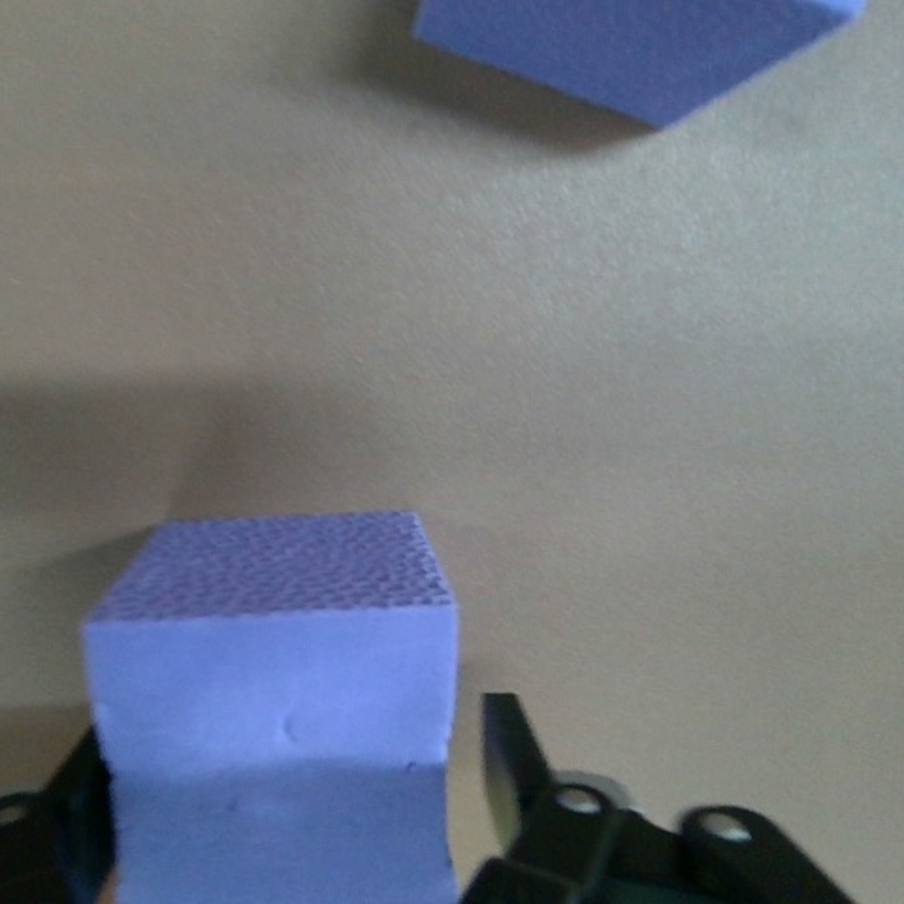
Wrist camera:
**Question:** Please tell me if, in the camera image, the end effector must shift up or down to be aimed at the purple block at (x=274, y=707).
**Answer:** up

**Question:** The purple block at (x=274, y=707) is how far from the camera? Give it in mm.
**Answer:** 115

